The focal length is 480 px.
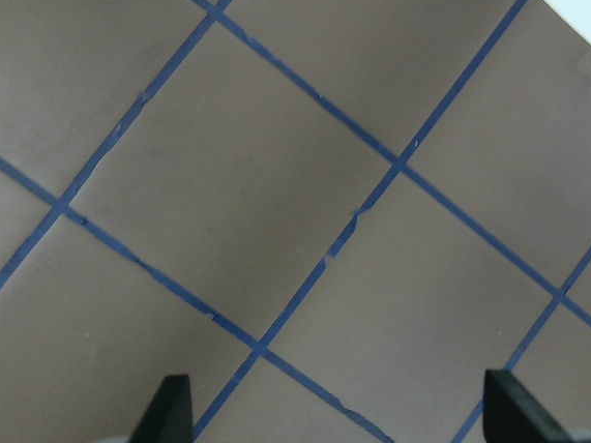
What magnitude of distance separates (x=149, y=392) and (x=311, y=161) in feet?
0.920

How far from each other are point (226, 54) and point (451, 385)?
1.374 feet

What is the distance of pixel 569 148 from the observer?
20.30 inches

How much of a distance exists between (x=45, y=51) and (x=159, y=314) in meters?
0.271

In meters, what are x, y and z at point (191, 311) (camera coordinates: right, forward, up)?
(-0.103, 0.479, -0.089)

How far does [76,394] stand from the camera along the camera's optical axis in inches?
18.59

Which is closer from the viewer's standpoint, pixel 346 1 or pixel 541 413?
pixel 541 413

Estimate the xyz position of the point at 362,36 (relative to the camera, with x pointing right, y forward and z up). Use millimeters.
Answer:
(68, 479, 187)

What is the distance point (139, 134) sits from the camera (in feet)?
1.510

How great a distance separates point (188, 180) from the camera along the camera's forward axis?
46.9 cm

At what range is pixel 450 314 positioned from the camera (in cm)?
51.3

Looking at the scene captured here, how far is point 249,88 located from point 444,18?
216mm

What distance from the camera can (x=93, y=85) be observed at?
45.2 centimetres

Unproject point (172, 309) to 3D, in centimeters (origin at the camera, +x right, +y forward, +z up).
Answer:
(-12.2, 47.7, -8.7)

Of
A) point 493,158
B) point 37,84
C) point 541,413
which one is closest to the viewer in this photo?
point 541,413

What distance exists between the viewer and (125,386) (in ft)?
1.566

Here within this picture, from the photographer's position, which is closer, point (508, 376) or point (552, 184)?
point (508, 376)

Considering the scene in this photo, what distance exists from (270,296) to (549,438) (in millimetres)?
388

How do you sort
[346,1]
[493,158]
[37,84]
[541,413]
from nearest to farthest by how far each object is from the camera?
1. [541,413]
2. [37,84]
3. [346,1]
4. [493,158]

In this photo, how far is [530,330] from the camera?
526mm

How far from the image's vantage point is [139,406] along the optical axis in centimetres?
48.1

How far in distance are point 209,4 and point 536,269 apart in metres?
0.440

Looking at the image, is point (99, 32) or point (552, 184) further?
point (552, 184)
